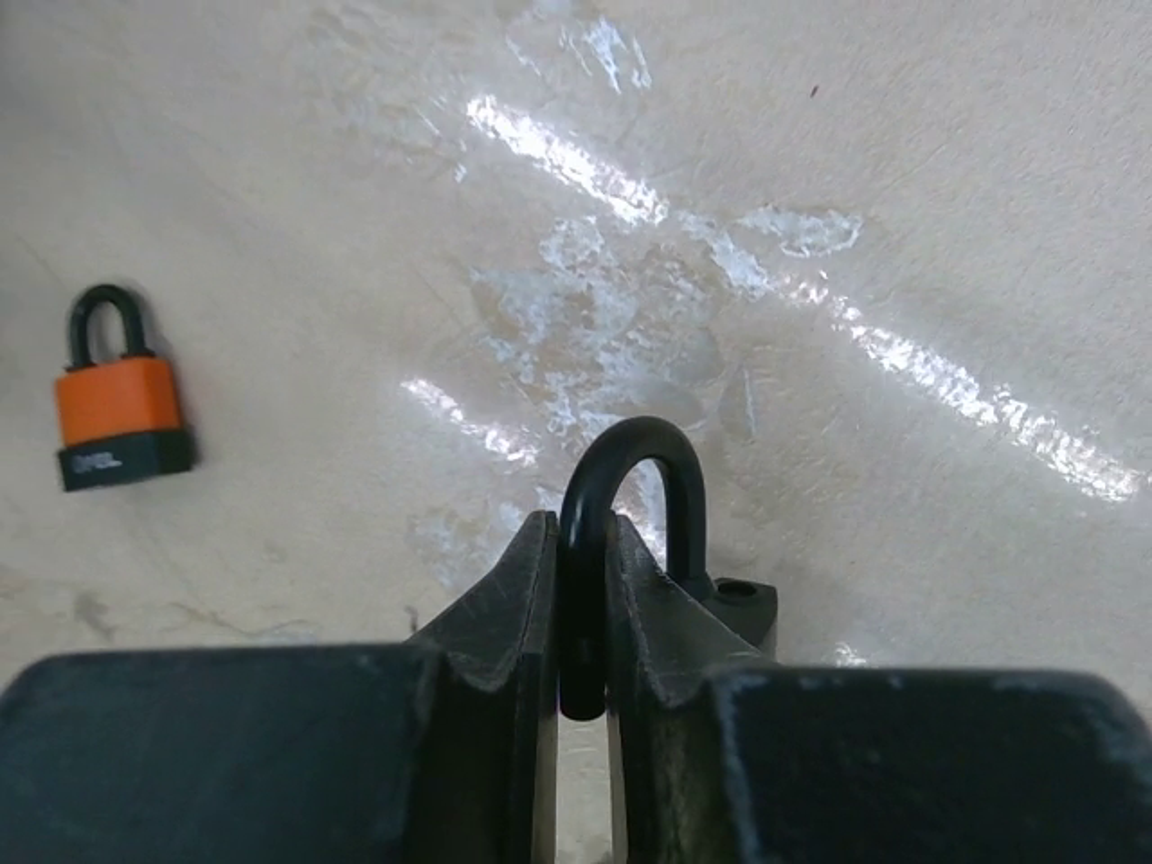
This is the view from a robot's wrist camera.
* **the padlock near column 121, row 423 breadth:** 4.0 cm
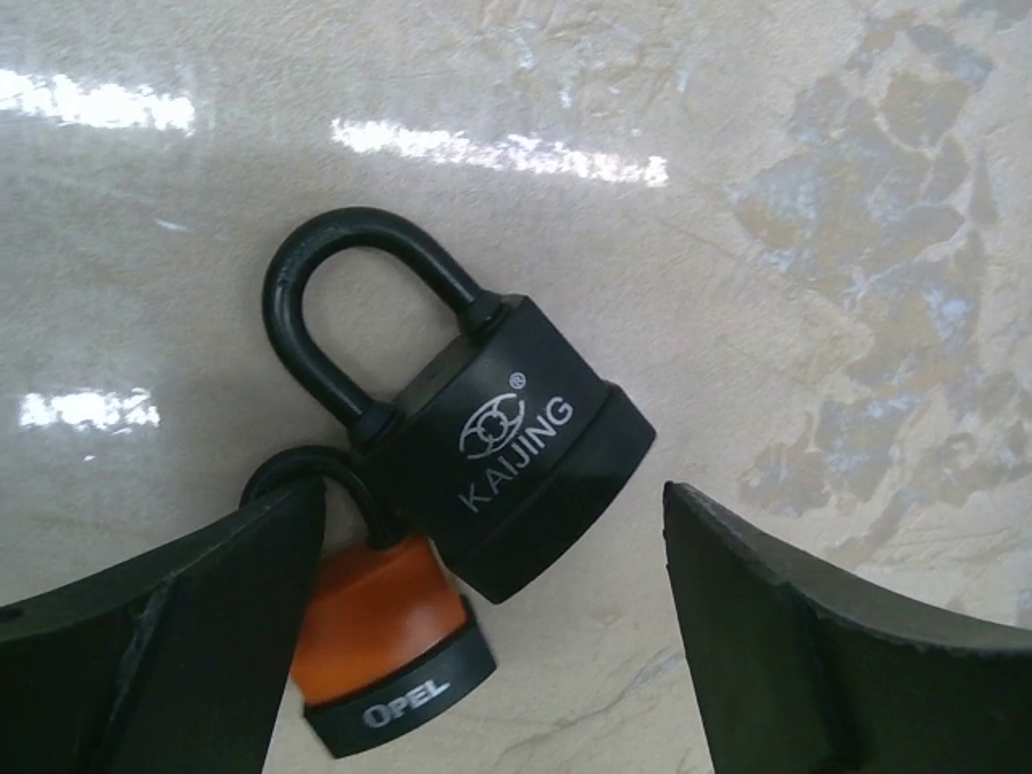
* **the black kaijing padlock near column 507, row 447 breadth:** 5.0 cm
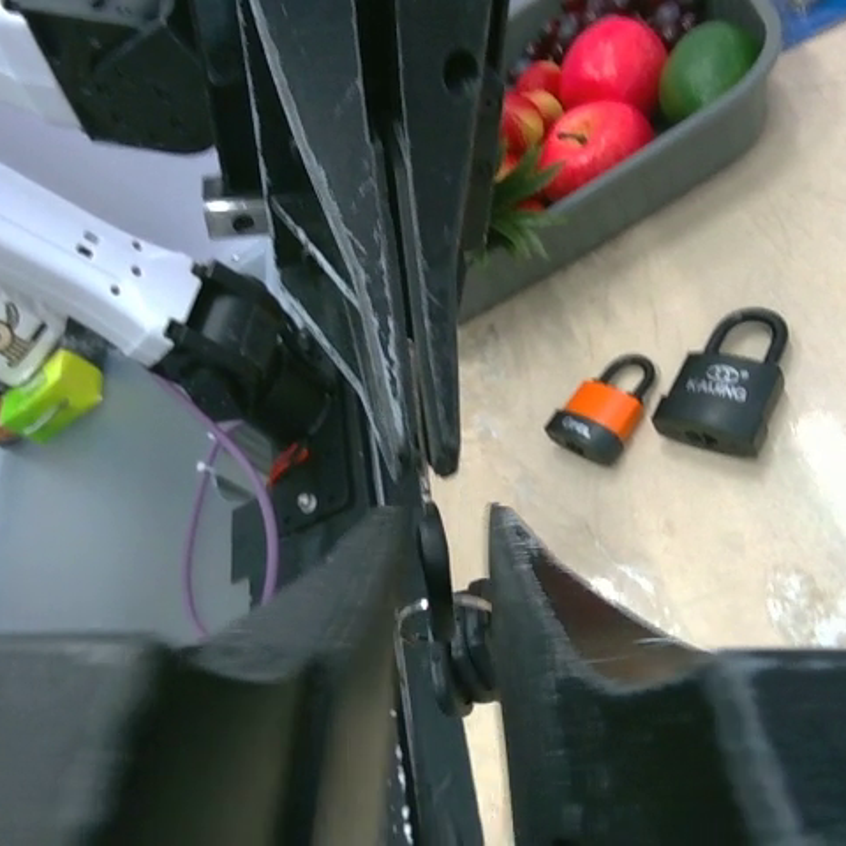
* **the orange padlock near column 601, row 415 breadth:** 4.1 cm
